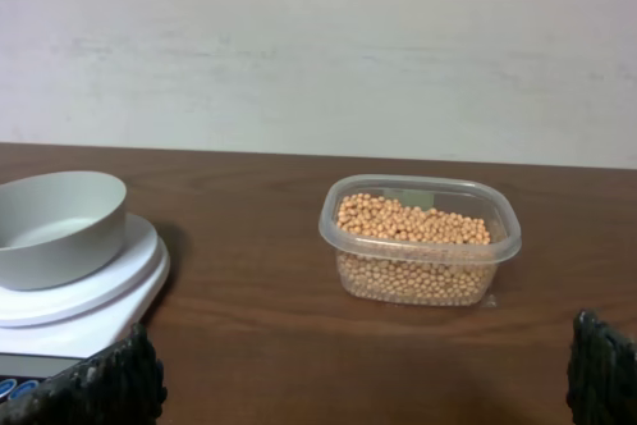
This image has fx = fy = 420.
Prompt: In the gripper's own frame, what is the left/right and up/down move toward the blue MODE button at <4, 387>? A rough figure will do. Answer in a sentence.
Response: The alignment correction needed for the blue MODE button at <4, 387> in the gripper's own frame is 220 mm left and 132 mm down.

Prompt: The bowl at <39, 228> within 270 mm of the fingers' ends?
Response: No.

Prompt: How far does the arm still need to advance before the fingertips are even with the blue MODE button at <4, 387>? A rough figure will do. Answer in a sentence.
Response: The remaining forward travel before the fingers are even with the blue MODE button at <4, 387> is 117 mm.

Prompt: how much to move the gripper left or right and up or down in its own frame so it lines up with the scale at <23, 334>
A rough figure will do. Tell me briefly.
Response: Shift 233 mm left and 123 mm down.

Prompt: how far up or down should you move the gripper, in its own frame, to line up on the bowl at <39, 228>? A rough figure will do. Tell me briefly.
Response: Shift 87 mm down.

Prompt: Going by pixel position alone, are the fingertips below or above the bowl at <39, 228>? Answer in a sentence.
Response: The fingertips appear below the bowl at <39, 228> in the photo.

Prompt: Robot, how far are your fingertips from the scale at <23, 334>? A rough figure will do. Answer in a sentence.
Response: From the fingertips, the distance to the scale comes to 305 mm.

